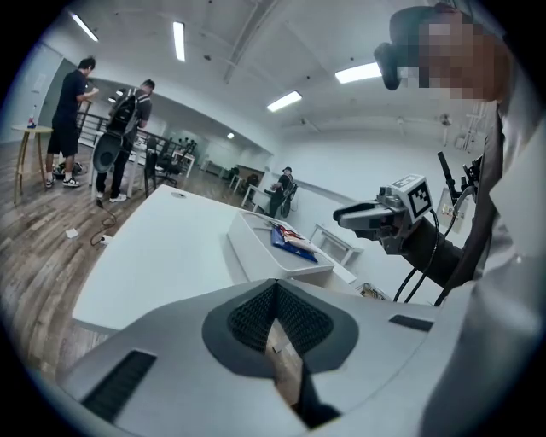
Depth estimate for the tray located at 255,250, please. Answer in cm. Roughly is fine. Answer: 24 cm.
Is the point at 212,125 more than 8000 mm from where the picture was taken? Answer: Nope.
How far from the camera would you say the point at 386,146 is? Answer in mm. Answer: 1818 mm.
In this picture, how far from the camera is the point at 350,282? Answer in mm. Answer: 442 mm.
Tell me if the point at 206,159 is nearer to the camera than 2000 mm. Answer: Nope.
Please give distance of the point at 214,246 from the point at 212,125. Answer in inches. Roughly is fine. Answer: 227 in.
